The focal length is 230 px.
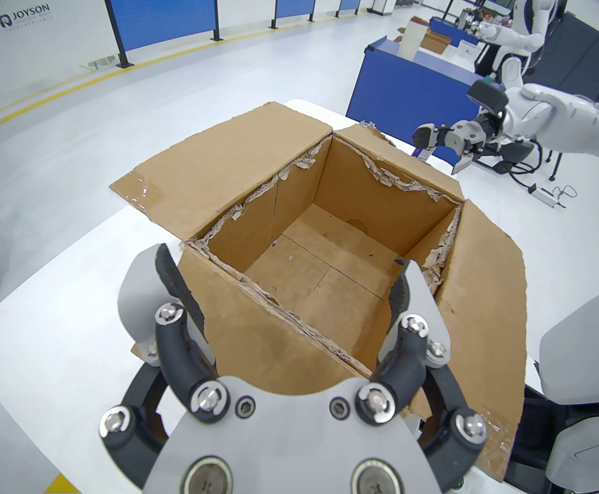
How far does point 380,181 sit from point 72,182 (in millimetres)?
1742

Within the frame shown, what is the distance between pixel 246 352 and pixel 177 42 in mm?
3918

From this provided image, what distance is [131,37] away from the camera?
6.885ft

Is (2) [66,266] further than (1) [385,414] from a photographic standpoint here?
Yes

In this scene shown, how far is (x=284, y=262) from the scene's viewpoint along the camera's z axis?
0.394 m

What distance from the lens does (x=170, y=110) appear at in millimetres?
1845

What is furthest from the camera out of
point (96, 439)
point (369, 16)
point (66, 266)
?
point (369, 16)

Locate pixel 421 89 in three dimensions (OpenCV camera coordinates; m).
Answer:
(0.547, -0.683, 0.893)

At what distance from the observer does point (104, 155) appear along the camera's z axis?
4.692ft

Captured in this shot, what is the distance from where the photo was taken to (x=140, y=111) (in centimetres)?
177.6

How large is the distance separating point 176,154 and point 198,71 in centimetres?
293.7

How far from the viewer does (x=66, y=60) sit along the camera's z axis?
69.68 inches

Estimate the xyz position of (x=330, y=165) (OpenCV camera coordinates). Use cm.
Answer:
(7.2, -15.6, 40.3)

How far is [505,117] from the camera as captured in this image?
0.413m

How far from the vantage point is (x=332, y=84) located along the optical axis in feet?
8.615

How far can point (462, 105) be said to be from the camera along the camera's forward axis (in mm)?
859

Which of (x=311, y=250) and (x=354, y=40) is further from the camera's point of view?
(x=354, y=40)

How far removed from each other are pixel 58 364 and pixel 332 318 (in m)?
0.377

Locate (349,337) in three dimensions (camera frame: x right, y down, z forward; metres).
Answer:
(0.090, 0.129, 0.338)

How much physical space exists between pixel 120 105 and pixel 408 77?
7.268 ft

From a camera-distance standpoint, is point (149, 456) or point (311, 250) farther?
point (311, 250)

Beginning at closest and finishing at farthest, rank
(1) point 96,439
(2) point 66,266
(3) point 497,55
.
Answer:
(1) point 96,439
(2) point 66,266
(3) point 497,55

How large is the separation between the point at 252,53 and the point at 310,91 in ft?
4.036
